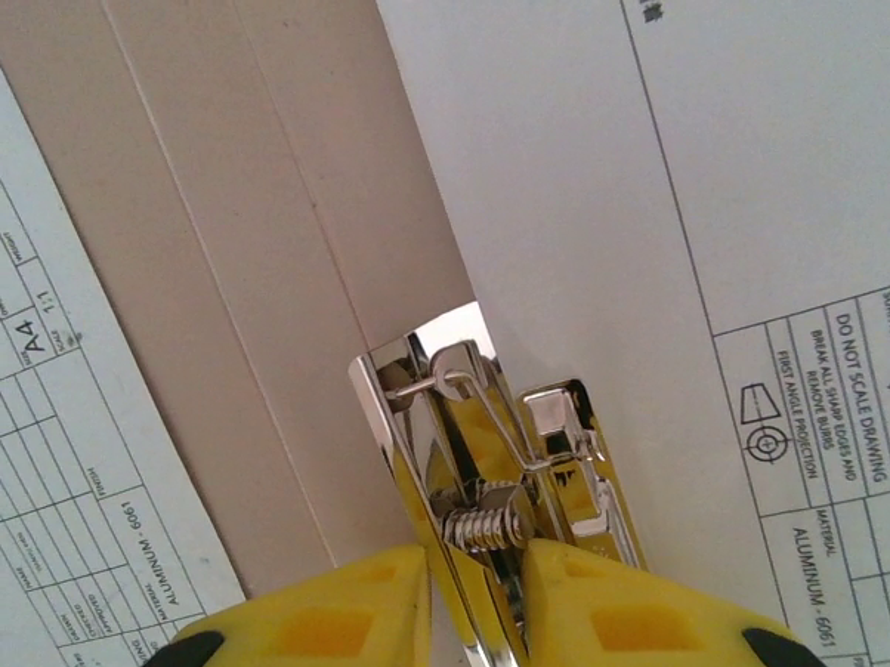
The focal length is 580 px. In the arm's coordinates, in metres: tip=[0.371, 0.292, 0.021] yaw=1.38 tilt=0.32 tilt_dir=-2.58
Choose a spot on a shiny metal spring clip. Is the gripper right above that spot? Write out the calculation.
Shiny metal spring clip: pixel (488, 460)
Going straight down, the gripper lands at: (481, 567)
Gap right in the picture ≈ 0.001 m
Gap up in the picture ≈ 0.018 m
Picture right, in the arm's axes = (cos(yaw), sin(yaw)) = (cos(1.38), sin(1.38)) = (0.190, 0.982)
Picture up, in the arm's axes = (-sin(yaw), cos(yaw)) = (-0.982, 0.190)
Move = gap right × picture right + gap up × picture up = 0.001 × (0.190, 0.982) + 0.018 × (-0.982, 0.190) = (-0.017, 0.004) m
Goal = tip + move = (0.371, 0.292) + (-0.017, 0.004) = (0.354, 0.296) m
Distance to move = √((-0.017)² + 0.004²) = 0.017 m
Lined up (within 0.02 m)? 0.017 < 0.02, so yes
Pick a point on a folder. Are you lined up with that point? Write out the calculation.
Folder: pixel (223, 222)
Going straight down, the gripper lands at: (481, 567)
Gap right in the picture ≈ -0.041 m
Gap up in the picture ≈ 0.055 m
Picture right, in the arm's axes = (cos(yaw), sin(yaw)) = (cos(1.38), sin(1.38)) = (0.190, 0.982)
Picture up, in the arm's axes = (-sin(yaw), cos(yaw)) = (-0.982, 0.190)
Move = gap right × picture right + gap up × picture up = -0.041 × (0.190, 0.982) + 0.055 × (-0.982, 0.190) = (-0.062, -0.030) m
Goal = tip + move = (0.371, 0.292) + (-0.062, -0.030) = (0.309, 0.262) m
Distance to move = √((-0.062)² + (-0.030)²) = 0.069 m
Lined up (within 0.02 m)? 0.069 ≥ 0.02, so no
